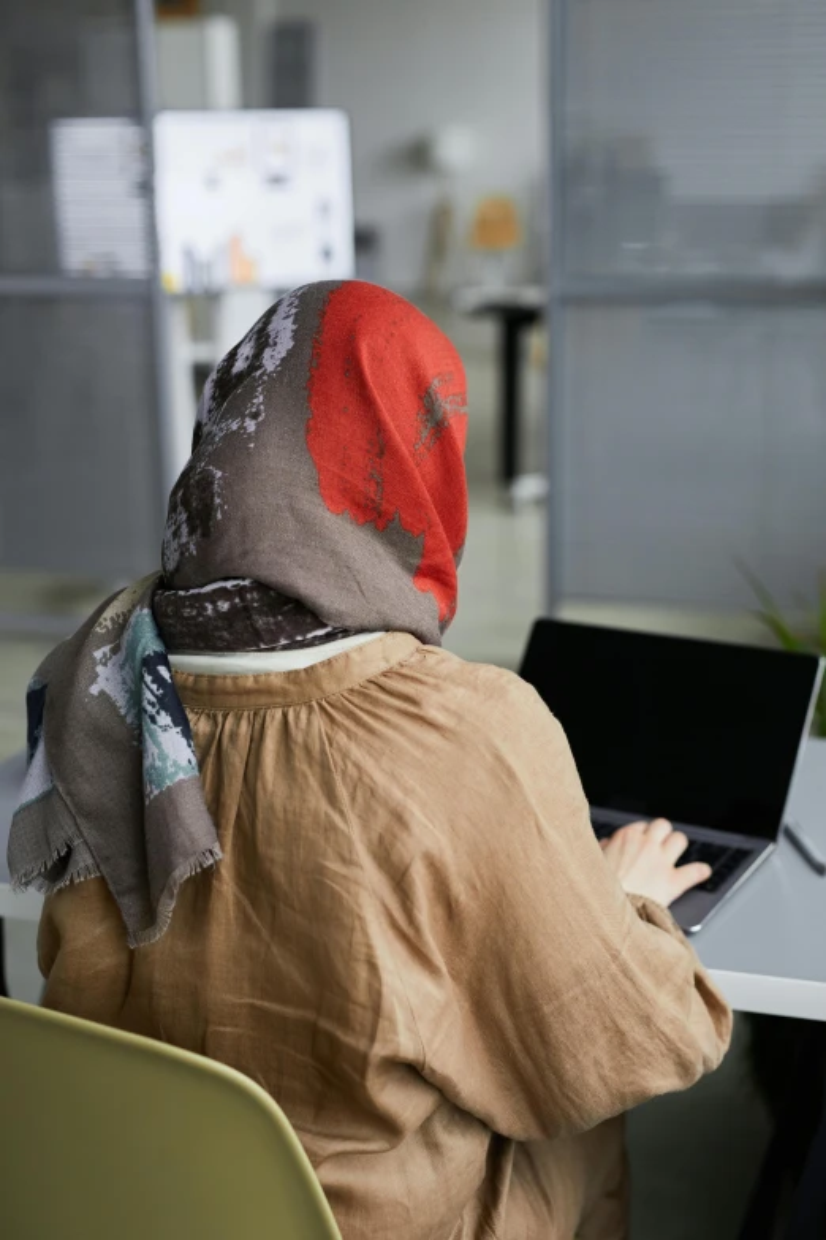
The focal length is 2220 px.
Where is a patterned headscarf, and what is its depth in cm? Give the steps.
Position in the image: (250, 575)
Endpoints: (46, 889), (421, 314)
Apparent size = √((421 - 46)² + (889 - 314)²) = 686 px
Actual size ≈ 56.7 cm
Depth = focal length · actual size / apparent size = 2220 · 56.7 / 686 = 183.5 cm
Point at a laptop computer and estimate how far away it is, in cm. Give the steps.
Position in the image: (681, 740)
Endpoints: (541, 620), (782, 825)
Apparent size = √((782 - 541)² + (825 - 620)²) = 316 px
Actual size ≈ 33.1 cm
Depth = focal length · actual size / apparent size = 2220 · 33.1 / 316 = 232.5 cm
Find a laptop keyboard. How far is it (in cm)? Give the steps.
Position in the image: (695, 852)
Endpoints: (594, 825), (736, 868)
Apparent size = √((736 - 594)² + (868 - 825)²) = 148 px
Actual size ≈ 14.9 cm
Depth = focal length · actual size / apparent size = 2220 · 14.9 / 148 = 223.5 cm
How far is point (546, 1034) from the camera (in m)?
1.819
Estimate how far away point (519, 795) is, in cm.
177.1
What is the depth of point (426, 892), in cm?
177.4
